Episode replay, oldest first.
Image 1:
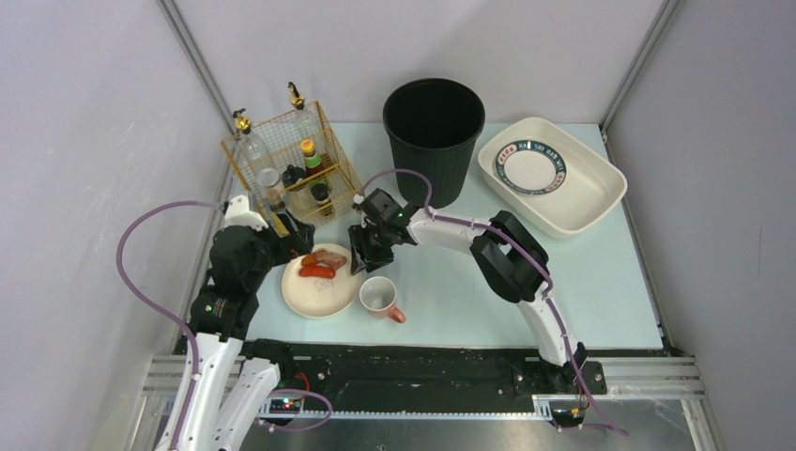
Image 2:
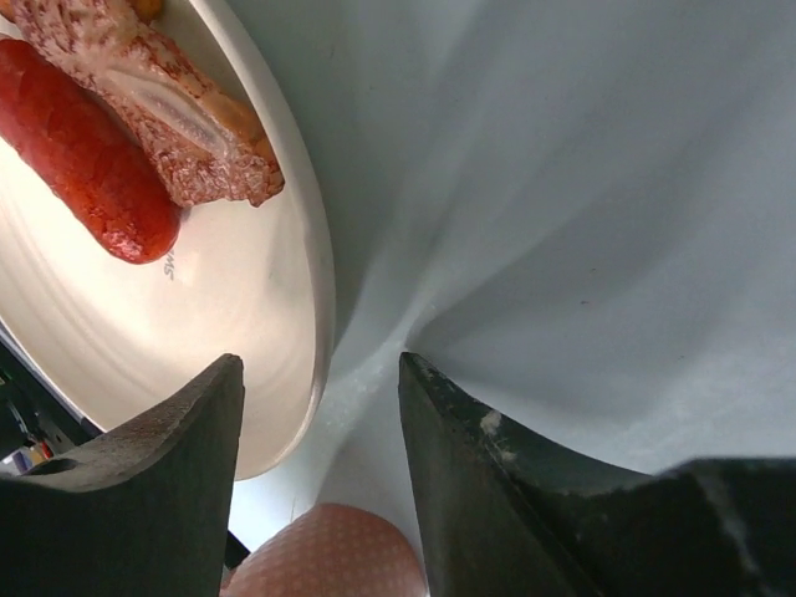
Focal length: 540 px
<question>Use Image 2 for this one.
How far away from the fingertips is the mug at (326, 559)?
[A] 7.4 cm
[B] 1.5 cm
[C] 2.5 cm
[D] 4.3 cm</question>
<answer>A</answer>
